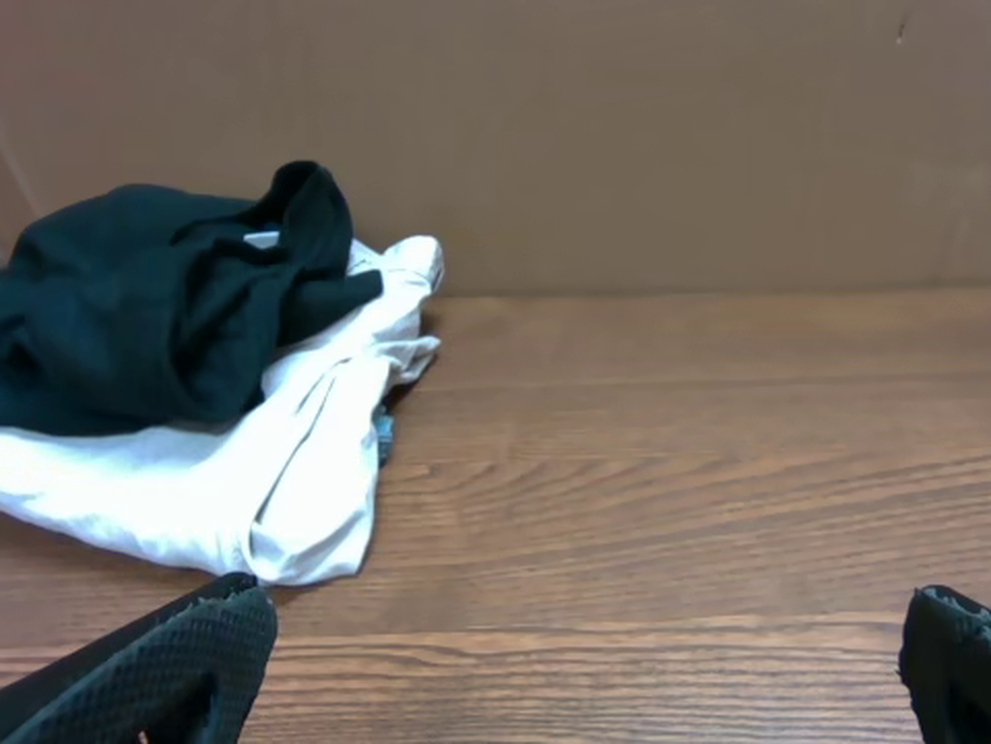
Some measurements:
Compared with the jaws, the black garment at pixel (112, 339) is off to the left.
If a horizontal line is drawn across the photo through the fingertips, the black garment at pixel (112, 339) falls above it.
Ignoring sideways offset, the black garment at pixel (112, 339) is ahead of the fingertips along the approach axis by 209 millimeters.
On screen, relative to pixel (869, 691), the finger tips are higher.
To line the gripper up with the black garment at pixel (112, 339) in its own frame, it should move 218 millimeters left and 48 millimeters down.
